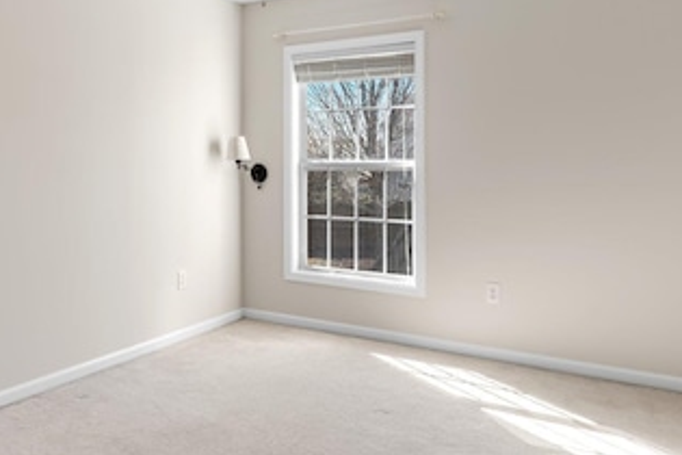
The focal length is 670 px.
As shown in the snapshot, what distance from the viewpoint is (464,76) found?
14.0ft

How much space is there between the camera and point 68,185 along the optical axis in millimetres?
3510

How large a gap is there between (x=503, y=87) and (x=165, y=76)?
209cm

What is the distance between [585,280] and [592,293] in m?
0.08

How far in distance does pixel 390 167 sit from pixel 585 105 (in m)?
1.26

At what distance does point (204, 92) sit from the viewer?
4574mm

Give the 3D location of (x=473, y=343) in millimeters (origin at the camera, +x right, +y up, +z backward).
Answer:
(782, -696, -4418)

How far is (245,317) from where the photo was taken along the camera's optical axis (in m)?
5.14

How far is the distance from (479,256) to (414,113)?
994 millimetres

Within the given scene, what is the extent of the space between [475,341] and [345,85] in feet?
6.24

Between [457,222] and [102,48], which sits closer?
[102,48]

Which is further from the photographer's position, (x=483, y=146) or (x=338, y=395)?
(x=483, y=146)

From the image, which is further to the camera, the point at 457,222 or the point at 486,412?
the point at 457,222

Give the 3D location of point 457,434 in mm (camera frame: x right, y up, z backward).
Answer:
(491, -900, -3192)

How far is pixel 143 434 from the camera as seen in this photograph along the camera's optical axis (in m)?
2.99

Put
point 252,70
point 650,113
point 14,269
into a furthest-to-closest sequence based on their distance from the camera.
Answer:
point 252,70 > point 650,113 > point 14,269

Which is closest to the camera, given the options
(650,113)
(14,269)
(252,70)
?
(14,269)

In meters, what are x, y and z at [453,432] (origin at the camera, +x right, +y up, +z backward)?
(0.48, -0.90, -3.21)

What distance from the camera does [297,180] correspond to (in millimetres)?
4950

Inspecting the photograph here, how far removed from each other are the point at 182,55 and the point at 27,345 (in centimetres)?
211

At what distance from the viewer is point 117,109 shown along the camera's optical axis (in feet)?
12.5

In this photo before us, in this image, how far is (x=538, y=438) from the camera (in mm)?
3202

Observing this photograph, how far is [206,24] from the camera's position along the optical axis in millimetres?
4565
